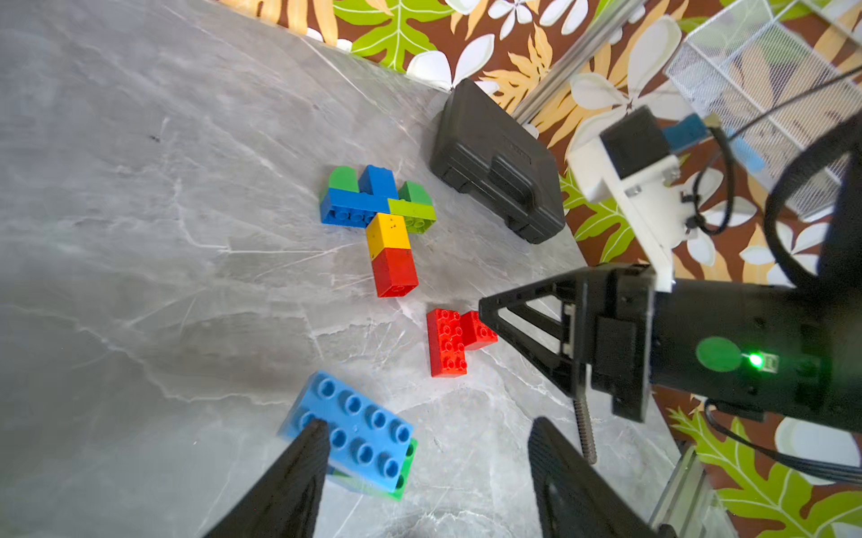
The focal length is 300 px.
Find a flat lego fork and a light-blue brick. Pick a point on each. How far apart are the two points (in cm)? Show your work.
Flat lego fork: at (380, 224), depth ≈ 30.9 cm
Light-blue brick: at (354, 432), depth ≈ 15.4 cm
Offset across the image ≈ 12.0 cm
Depth offset = 30.9 - 15.4 = 15.5 cm
Straight-line distance = √(offset across the image² + depth offset²) = √(12.0² + 15.5²) = 19.6 cm
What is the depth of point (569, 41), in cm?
62.4
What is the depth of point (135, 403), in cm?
18.3
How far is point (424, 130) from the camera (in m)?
0.48
